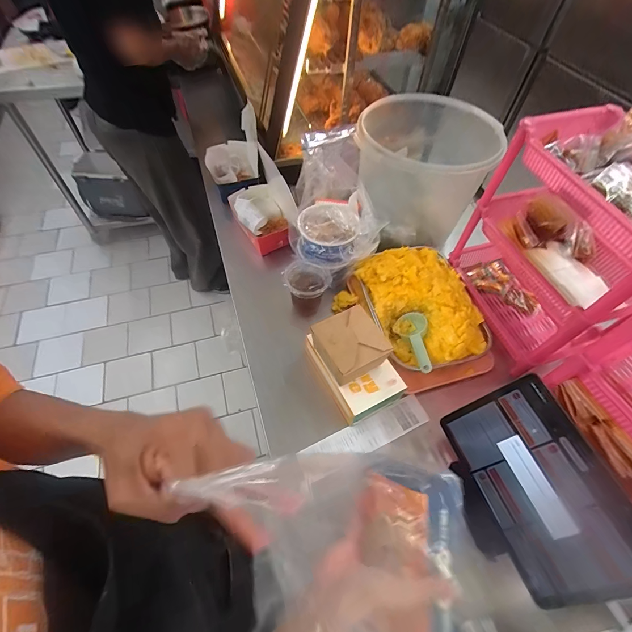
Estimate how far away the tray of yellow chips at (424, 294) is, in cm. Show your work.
Opposite edges: (394, 248), (452, 362)
Real span ≈ 25.9 cm
Apparent span = √((452 − 394)² + (362 − 248)²) = 128 px
Focal length ≈ 330 px
Distance = focal length × real span / apparent span = 330 × 25.9 / 128 = 66.8 cm
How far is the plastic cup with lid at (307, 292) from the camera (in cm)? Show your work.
Opposite edges: (321, 267), (297, 314)
Real span ≈ 10.9 cm
Apparent span = √((321 − 297)² + (314 − 267)²) = 53 px
Distance = focal length × real span / apparent span = 330 × 10.9 / 53 = 67.9 cm
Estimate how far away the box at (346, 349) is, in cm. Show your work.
Opposite edges: (329, 316), (366, 373)
Real span ≈ 11.4 cm
Apparent span = √((366 − 329)² + (373 − 316)²) = 68 px
Distance = focal length × real span / apparent span = 330 × 11.4 / 68 = 55.3 cm
